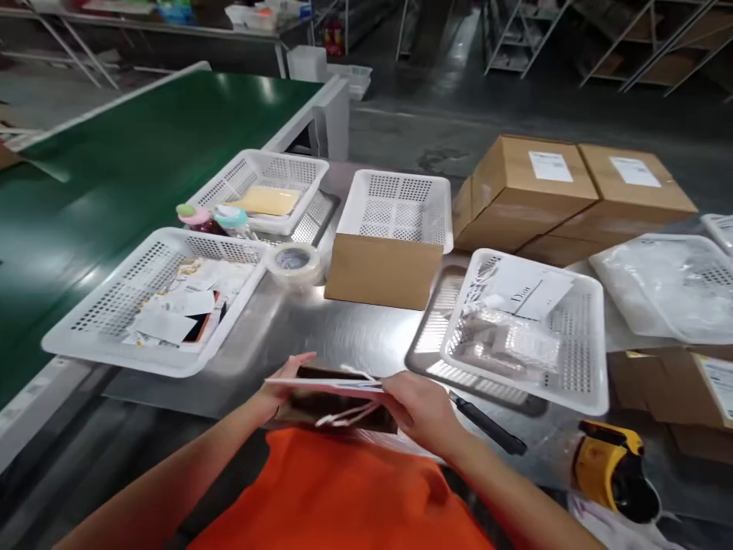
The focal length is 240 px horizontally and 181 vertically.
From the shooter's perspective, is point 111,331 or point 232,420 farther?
point 111,331

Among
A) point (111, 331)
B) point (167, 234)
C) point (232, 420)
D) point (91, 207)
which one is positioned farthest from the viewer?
point (91, 207)

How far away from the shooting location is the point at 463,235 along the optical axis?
68.1 cm

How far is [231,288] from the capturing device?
0.632m

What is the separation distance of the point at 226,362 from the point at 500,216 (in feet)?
2.772

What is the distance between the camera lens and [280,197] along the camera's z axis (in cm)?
83.5

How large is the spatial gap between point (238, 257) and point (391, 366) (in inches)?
21.69

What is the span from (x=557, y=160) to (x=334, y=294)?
0.651 meters

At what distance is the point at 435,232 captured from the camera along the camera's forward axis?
2.586ft

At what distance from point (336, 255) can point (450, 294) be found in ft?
1.175

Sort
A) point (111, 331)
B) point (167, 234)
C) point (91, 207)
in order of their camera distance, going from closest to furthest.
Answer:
point (111, 331), point (167, 234), point (91, 207)

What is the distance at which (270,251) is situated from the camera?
57.7cm

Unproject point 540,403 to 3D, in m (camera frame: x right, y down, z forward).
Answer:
(0.383, 0.376, 0.547)

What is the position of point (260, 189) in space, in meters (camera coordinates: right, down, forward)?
(-0.364, -0.389, 0.823)

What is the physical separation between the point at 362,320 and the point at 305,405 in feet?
0.868

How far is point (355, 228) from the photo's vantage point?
2.565 ft

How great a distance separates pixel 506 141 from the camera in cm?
58.3

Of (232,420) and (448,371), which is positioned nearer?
(232,420)

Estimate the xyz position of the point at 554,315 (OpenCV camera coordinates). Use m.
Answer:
(0.497, 0.143, 0.665)

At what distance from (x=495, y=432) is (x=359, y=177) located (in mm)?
938

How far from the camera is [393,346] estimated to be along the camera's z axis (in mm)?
581

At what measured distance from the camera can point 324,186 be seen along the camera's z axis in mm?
3250

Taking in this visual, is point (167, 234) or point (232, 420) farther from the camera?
point (167, 234)
